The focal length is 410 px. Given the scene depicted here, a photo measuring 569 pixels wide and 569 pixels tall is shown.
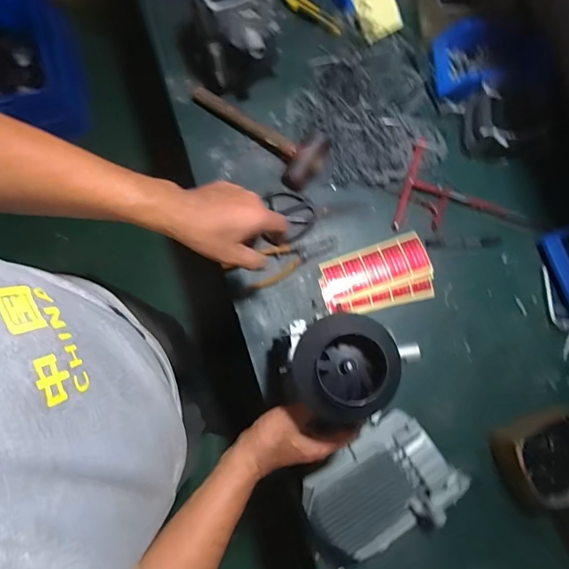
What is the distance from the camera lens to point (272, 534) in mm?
1398

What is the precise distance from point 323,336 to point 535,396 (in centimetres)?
52.9

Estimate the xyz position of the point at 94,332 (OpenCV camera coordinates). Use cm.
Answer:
(-13.7, 3.5, 29.6)

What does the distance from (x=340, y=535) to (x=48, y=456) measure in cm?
48.5

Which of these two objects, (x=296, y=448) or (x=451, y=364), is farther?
(x=451, y=364)

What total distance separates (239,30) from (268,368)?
539 millimetres

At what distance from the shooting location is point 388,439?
603 millimetres

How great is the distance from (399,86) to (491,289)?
40.4cm

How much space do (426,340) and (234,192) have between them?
1.539 feet

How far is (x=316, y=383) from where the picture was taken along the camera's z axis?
0.396 meters

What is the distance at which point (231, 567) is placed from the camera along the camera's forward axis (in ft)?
4.526

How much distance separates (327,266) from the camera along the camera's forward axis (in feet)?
2.424

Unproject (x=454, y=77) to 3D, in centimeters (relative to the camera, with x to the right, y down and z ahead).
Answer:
(31.8, -38.7, 76.7)

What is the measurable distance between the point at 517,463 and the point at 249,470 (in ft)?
1.431

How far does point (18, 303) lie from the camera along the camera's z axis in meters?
0.226

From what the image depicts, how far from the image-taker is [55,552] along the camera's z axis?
0.193 metres

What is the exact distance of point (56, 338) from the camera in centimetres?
24.0

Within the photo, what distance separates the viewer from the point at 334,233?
2.480 ft

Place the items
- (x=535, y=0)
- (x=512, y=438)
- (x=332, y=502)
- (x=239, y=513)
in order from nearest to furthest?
(x=239, y=513) < (x=332, y=502) < (x=512, y=438) < (x=535, y=0)

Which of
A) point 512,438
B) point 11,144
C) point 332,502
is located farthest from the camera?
point 512,438

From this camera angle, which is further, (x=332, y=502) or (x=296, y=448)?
(x=332, y=502)

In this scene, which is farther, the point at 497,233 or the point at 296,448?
the point at 497,233

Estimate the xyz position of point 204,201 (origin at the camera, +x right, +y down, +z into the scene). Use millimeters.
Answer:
(-86, -89, 440)
